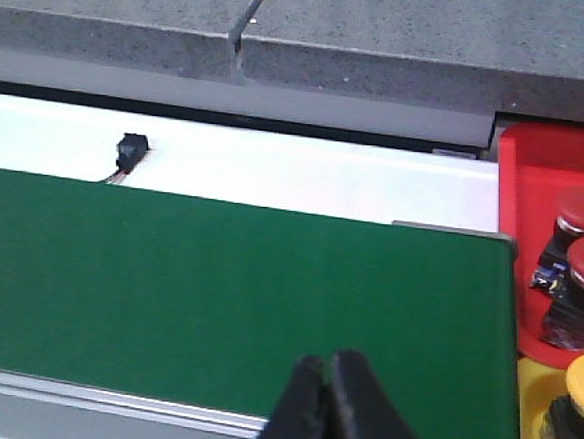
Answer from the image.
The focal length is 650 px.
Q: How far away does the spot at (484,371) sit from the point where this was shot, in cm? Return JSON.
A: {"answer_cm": 33.2}
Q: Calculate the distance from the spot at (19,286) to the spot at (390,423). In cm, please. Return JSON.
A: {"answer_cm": 34.0}
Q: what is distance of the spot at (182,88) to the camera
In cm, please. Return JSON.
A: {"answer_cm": 62.0}
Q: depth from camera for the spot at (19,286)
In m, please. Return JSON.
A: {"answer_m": 0.382}
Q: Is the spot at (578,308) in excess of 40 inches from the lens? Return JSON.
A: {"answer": false}
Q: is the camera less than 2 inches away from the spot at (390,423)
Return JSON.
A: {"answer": false}
